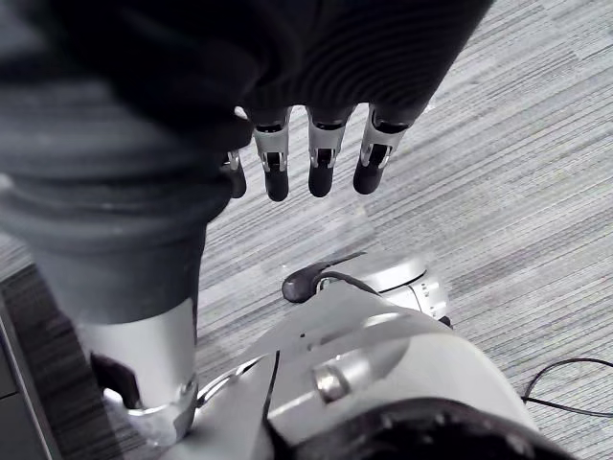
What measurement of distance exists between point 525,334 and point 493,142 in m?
0.340

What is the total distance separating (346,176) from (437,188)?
0.169 m

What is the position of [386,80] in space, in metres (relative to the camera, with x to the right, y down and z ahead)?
(0.024, -0.043, 0.078)

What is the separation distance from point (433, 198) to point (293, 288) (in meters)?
0.312

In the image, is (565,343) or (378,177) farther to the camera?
(565,343)

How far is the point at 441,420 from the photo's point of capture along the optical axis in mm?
73

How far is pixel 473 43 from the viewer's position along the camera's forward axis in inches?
21.00

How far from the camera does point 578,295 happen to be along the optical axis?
1.551 ft

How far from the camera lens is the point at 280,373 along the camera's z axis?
11.8 cm

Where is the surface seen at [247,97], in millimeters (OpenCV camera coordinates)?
(-14, -40, 81)

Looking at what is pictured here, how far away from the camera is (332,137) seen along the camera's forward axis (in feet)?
0.509

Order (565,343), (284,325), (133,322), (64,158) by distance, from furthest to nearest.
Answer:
(565,343), (284,325), (133,322), (64,158)

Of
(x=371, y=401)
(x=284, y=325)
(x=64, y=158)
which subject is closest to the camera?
(x=64, y=158)

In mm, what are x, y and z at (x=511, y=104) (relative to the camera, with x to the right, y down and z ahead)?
(382, -242, 512)

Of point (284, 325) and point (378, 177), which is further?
point (284, 325)

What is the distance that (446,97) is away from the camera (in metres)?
0.540

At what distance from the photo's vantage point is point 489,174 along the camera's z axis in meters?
0.514

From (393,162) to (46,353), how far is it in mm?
875

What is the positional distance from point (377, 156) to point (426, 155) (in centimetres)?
45.3

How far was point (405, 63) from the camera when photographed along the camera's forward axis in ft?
0.237

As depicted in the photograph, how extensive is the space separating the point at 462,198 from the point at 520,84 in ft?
0.740

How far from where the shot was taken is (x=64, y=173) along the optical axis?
0.044 m

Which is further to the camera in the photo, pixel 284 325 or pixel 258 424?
pixel 284 325
